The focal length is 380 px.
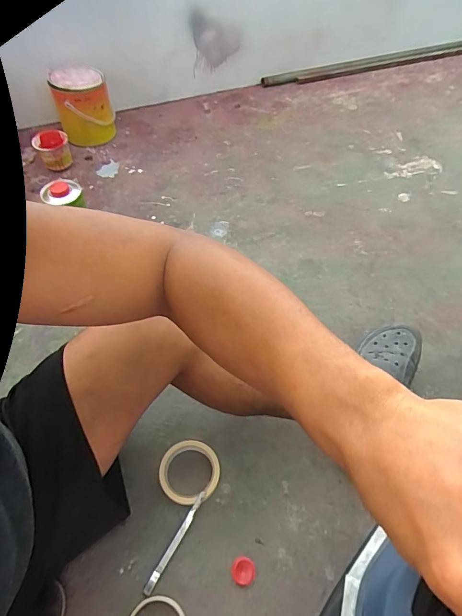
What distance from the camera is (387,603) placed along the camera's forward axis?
1.169ft

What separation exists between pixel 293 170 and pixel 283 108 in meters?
0.364

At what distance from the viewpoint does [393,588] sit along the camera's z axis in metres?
0.360

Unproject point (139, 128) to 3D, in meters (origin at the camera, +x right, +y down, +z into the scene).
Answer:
(-0.309, -0.607, 1.278)

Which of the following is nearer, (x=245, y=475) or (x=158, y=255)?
(x=158, y=255)

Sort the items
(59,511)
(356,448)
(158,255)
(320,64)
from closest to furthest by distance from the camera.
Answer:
(356,448), (158,255), (59,511), (320,64)

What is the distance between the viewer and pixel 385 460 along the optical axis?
0.184 meters

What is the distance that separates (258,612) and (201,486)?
7.31 inches

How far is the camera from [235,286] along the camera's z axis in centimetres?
27.2

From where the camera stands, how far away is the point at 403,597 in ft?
1.154

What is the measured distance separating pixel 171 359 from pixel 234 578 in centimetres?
34.6

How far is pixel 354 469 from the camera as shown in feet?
0.650

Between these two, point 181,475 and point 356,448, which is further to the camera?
point 181,475

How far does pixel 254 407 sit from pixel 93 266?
37.9cm

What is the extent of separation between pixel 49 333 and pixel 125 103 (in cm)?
104.0

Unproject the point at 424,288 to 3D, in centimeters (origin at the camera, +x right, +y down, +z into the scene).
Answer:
(45.3, -4.5, 88.6)

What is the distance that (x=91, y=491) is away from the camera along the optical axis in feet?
1.878

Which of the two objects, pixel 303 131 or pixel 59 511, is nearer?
pixel 59 511

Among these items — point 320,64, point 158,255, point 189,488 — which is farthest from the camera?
point 320,64

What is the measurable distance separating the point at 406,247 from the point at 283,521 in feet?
2.372

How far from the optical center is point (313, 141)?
1.225 meters

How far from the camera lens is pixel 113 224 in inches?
11.74

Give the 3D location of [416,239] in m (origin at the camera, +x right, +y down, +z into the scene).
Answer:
(0.490, -0.182, 1.001)
